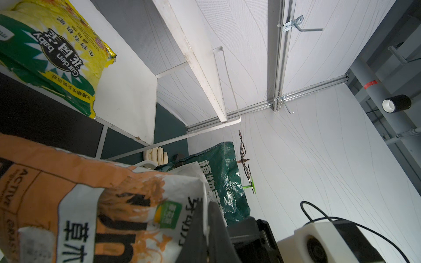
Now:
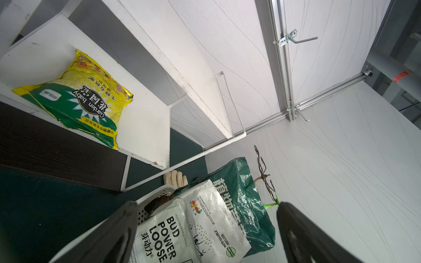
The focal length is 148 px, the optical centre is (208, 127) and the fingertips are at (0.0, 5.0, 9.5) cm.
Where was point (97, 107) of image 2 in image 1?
[69, 61]
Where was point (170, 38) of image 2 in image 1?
out of view
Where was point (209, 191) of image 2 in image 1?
[194, 172]
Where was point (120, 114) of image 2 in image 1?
[99, 75]
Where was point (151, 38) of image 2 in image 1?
out of view
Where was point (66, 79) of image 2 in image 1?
[22, 13]
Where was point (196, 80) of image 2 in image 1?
[199, 50]
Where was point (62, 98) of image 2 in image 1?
[17, 39]
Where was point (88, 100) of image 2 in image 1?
[56, 49]
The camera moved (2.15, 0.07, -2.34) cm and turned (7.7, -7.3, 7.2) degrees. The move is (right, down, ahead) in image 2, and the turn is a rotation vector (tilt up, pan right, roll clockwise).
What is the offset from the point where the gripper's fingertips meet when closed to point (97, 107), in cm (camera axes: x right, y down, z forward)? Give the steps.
Match in image 1: (69, 61)
Lens distortion: small
Corrected for the turn = (69, 61) rotated by (-7.7, 7.3, -7.2) degrees = (100, 103)
Disparity in y = 103 − 107 = -4 px, too small to triangulate
Depth by eye ≈ 21.6 cm
Right of the camera ≈ -16.2 cm
Down from the camera ≈ -2.7 cm
From the fingertips = (right, down, depth) − fingertips = (-16.2, -2.7, 21.6) − (0.0, 5.0, 9.5) = (-16.2, -7.7, 12.1) cm
Between the fingers? no
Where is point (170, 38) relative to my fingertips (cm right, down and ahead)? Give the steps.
Match in image 1: out of view, so can't triangulate
Depth by eye ≈ 19.6 cm
Right of the camera ≈ -5.0 cm
Down from the camera ≈ -11.0 cm
From the fingertips = (right, down, depth) − fingertips = (-5.0, -11.0, 19.6) − (0.0, 5.0, 9.5) = (-5.0, -16.0, 10.1) cm
Between the fingers? no
